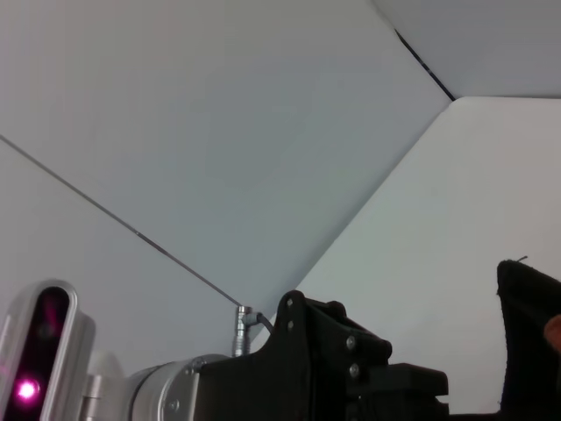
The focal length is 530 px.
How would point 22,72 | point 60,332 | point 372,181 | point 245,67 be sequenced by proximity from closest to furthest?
point 60,332, point 22,72, point 245,67, point 372,181

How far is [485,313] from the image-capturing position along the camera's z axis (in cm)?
45.1

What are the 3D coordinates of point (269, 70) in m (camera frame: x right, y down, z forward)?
(-0.021, -0.172, 0.647)

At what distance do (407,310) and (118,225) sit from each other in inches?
13.51

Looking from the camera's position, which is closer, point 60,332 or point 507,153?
point 60,332

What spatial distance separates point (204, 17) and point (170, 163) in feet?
0.564

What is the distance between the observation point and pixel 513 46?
0.561 m

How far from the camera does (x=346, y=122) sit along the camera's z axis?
0.697m

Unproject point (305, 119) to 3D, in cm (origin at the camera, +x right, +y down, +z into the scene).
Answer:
(2.4, -11.8, 67.7)

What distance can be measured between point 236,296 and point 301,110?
25.7 cm

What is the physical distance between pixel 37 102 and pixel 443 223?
0.451m

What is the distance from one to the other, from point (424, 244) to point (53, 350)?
16.45 inches

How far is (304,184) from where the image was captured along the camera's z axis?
698mm

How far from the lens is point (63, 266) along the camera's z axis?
2.029ft

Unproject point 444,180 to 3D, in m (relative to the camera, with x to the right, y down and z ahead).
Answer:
(0.183, -0.037, 0.615)

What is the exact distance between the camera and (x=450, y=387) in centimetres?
43.2

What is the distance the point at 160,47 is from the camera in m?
0.599

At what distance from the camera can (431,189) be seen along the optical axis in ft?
2.041

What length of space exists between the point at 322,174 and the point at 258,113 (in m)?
0.119

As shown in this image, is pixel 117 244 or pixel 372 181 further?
pixel 372 181

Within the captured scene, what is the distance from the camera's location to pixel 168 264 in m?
0.661

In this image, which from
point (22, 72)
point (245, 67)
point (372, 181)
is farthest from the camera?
point (372, 181)
